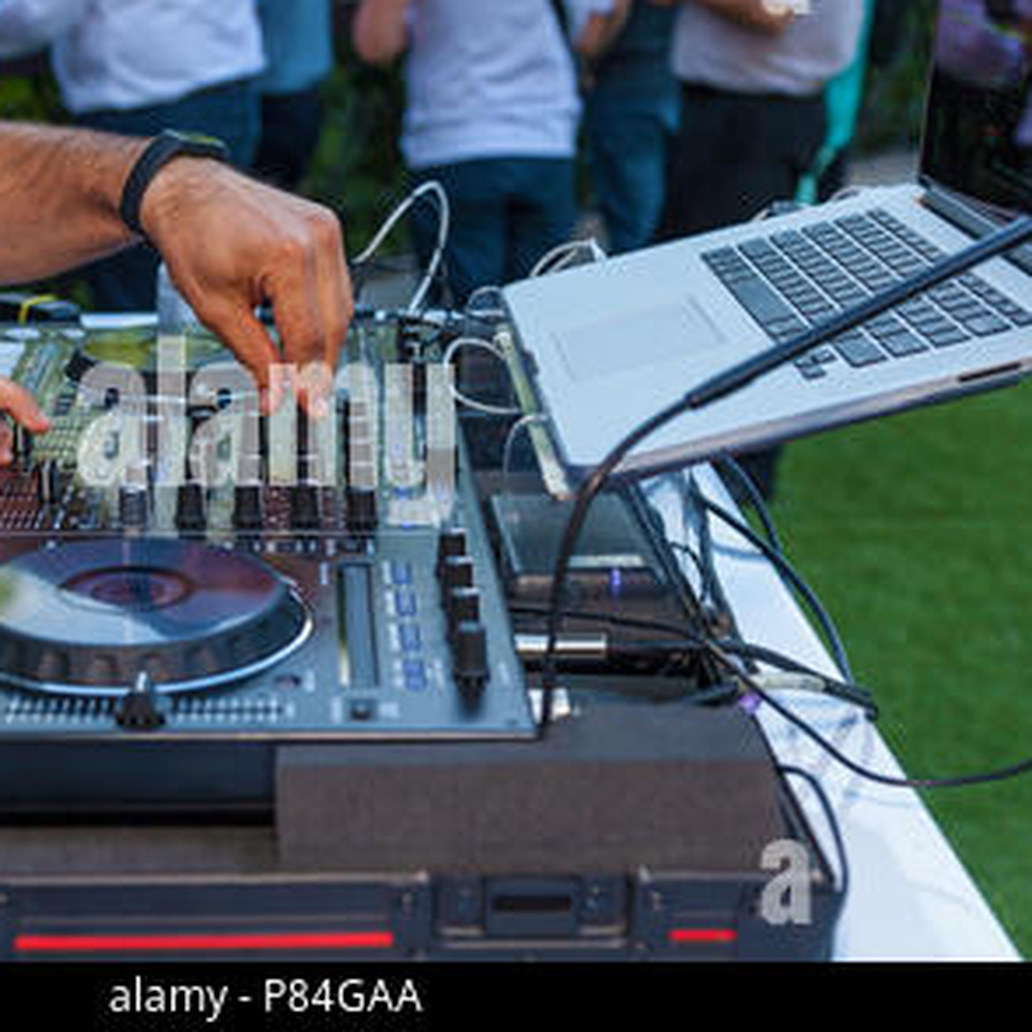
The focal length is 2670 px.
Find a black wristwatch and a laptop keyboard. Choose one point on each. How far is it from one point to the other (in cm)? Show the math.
Black wristwatch: pixel (162, 162), depth: about 163.7 cm
Laptop keyboard: pixel (848, 281), depth: about 152.3 cm
Gap in the image plane: about 40.4 cm
Depth gap = 163.7 - 152.3 = 11.4 cm
Straight-line distance = sqrt(gap in the image plane^2 + depth gap^2) = sqrt(40.4^2 + 11.4^2) = 42.0 cm
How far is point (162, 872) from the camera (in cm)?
123.3
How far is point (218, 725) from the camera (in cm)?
125.2
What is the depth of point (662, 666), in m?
1.451
